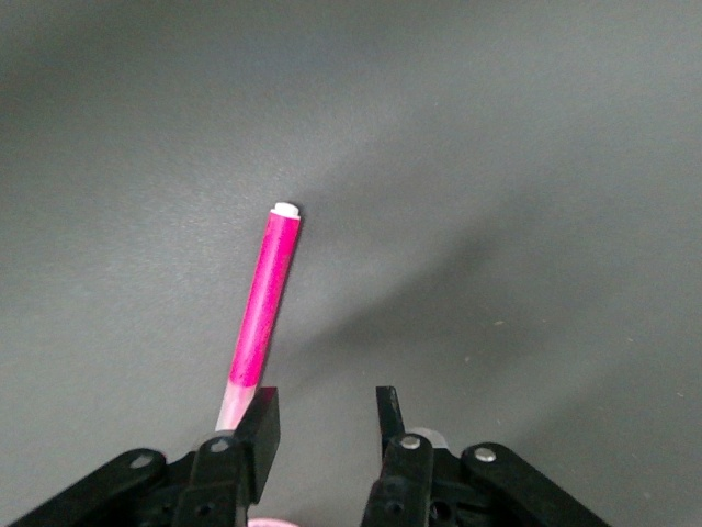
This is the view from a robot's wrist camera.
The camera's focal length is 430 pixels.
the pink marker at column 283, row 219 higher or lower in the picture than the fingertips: Higher.
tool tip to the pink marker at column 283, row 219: 10 centimeters.
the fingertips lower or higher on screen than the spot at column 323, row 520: Higher.
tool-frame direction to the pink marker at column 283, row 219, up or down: Up.
